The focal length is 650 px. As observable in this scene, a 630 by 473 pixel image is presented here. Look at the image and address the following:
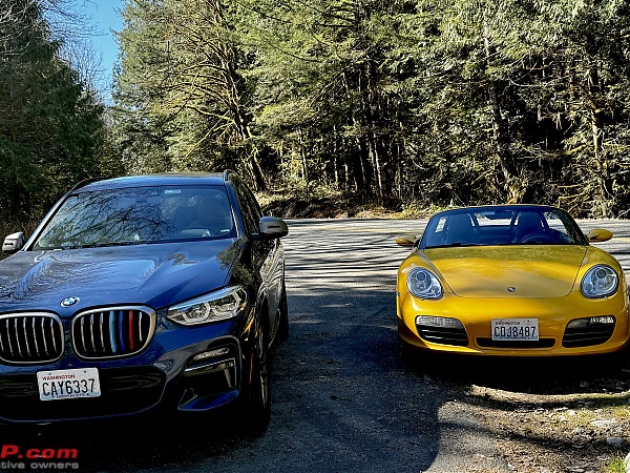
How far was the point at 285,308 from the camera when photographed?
6296mm

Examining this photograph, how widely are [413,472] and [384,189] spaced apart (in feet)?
86.2

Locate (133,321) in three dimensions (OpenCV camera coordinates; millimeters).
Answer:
(-943, 440, 3346)

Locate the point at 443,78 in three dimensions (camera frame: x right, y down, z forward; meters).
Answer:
(4.81, -5.91, 24.30)

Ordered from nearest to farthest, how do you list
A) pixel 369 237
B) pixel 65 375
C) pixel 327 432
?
pixel 65 375 → pixel 327 432 → pixel 369 237

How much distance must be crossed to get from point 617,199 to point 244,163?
2061cm

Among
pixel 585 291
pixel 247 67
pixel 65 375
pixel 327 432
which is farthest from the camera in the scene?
pixel 247 67

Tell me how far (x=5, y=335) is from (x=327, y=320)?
13.5ft

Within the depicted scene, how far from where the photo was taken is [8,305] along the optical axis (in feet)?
11.2

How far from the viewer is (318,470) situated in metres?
3.33

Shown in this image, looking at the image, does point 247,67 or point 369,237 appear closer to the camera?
point 369,237

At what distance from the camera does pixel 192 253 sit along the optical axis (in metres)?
4.13

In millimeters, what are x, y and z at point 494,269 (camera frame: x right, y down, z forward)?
(1414, 261, 5141)

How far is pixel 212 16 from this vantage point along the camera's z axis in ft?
102

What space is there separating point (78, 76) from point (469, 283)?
2217 centimetres

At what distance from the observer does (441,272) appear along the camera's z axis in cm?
514

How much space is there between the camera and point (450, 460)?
11.2 ft

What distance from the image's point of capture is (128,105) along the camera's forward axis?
4157 cm

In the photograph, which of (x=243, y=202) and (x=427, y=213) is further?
(x=427, y=213)

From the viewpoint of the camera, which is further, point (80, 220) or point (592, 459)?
point (80, 220)

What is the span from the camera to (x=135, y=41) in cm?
3897

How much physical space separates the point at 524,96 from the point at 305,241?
11.2 m

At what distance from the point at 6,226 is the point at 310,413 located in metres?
14.5
